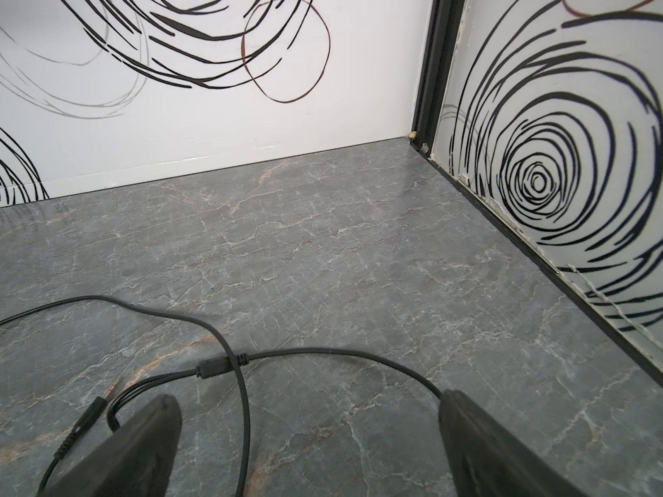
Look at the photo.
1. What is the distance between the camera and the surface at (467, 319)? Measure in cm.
Around 22.6 centimetres
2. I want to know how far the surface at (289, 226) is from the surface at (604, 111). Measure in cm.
Around 29.2 centimetres
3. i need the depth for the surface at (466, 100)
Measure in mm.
Around 398 millimetres
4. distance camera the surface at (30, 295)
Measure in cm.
Around 24.7 centimetres
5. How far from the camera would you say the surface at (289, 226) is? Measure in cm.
Around 31.0 centimetres
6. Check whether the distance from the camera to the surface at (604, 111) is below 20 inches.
Yep
